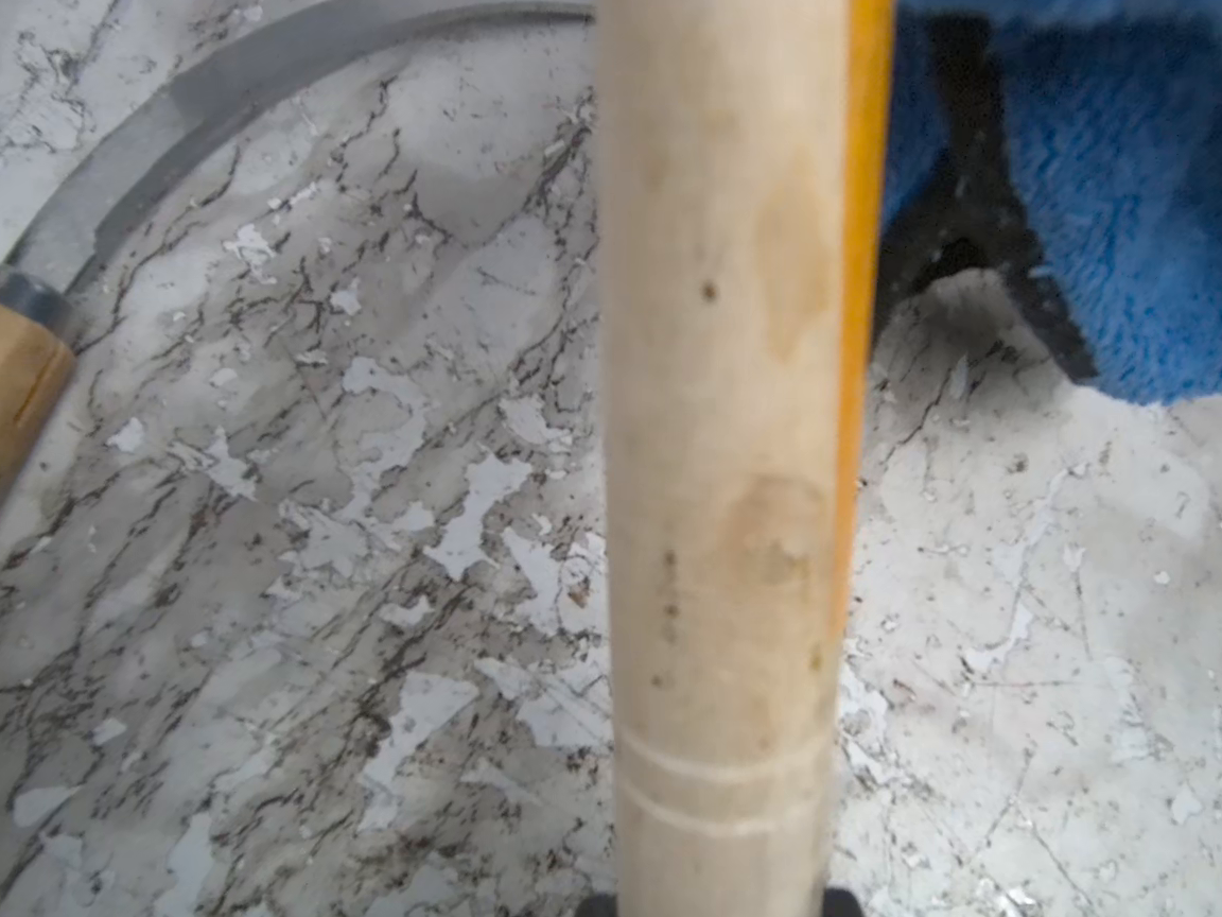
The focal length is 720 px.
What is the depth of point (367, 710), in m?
0.132
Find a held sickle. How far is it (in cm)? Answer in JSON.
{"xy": [720, 446], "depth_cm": 4.7}
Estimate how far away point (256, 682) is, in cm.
13.1
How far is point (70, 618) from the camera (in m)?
0.131
